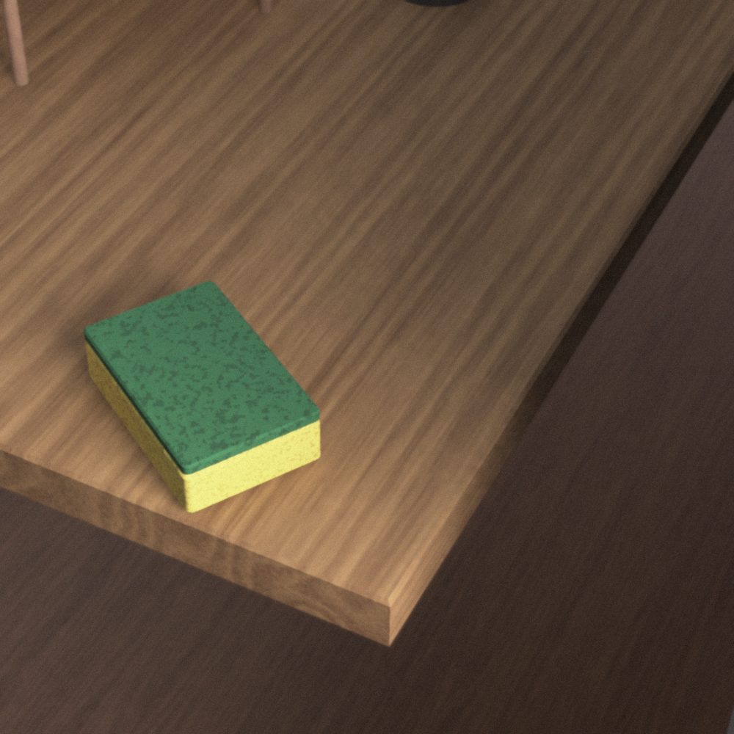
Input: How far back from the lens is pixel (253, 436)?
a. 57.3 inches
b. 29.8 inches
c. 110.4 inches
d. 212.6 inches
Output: b
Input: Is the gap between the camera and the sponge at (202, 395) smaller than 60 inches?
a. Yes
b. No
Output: a
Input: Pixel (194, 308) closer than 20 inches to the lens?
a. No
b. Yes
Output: a
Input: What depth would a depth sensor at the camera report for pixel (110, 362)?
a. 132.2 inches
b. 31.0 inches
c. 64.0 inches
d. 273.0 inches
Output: b
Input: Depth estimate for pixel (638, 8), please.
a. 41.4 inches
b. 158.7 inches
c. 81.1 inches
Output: a
